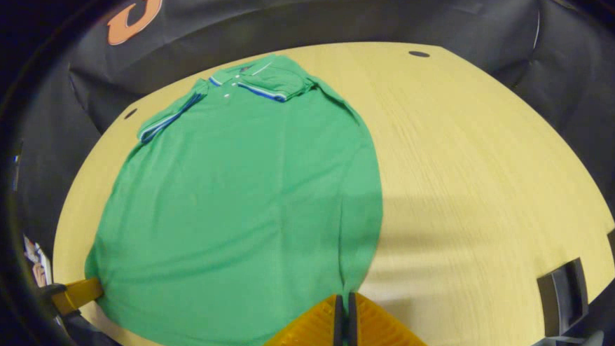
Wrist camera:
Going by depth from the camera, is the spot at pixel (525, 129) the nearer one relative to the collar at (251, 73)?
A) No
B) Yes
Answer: B)
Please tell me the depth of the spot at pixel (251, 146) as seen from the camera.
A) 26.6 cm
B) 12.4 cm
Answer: A)
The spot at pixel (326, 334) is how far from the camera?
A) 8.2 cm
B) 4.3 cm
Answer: A)
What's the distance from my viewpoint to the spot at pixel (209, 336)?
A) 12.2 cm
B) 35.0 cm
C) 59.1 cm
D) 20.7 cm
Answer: A)
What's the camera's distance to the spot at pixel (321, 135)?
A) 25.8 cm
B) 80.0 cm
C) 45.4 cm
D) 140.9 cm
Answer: A)
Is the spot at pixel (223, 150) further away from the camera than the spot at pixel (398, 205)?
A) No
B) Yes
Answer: B)
